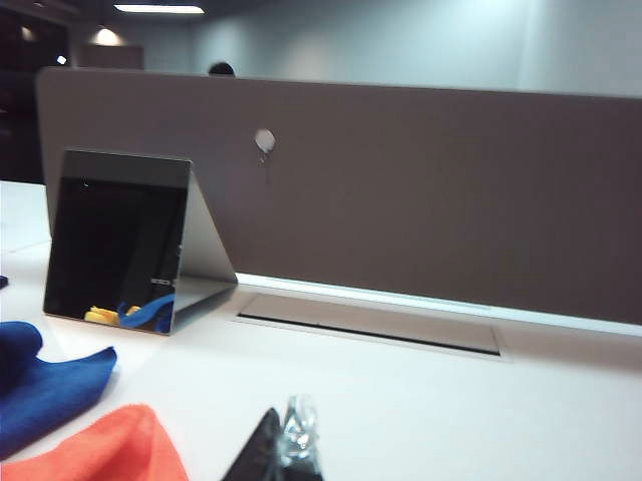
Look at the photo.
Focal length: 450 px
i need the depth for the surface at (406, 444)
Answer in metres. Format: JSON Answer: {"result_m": 0.419}
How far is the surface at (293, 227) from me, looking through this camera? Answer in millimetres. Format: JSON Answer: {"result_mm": 759}
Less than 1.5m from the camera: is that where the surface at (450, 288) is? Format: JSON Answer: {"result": true}
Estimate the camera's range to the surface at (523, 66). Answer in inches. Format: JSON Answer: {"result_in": 128.7}
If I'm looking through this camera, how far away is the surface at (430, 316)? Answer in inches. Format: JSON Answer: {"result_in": 28.3}
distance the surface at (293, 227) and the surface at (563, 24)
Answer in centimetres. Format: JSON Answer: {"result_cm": 294.3}
